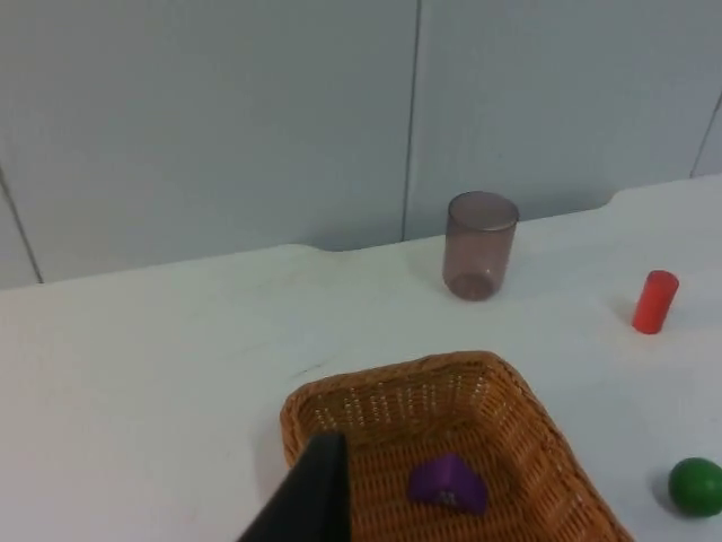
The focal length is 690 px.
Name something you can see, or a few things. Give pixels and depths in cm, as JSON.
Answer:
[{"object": "basket", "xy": [389, 387], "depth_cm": 57.1}, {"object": "block", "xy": [448, 484], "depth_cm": 52.2}]

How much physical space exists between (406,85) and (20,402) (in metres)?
0.48

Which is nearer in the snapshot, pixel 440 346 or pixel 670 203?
pixel 440 346

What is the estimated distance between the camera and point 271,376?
649 millimetres

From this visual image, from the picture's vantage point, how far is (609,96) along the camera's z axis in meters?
0.82

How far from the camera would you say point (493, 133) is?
2.636 ft

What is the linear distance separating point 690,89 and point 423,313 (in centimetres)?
44.5

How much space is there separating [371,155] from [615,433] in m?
0.38

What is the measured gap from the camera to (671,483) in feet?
1.80

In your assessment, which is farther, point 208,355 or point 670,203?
point 670,203

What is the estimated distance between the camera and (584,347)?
2.282ft

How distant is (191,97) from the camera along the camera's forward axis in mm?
672

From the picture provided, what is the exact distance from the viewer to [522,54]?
0.75 metres

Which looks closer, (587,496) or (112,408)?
(587,496)

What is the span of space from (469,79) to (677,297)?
328 mm

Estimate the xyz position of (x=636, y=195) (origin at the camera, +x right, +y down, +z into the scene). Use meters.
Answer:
(0.361, -0.117, 0.927)

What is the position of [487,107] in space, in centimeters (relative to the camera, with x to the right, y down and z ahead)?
(13.7, -19.7, 77.8)

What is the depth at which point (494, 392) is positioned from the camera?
586mm
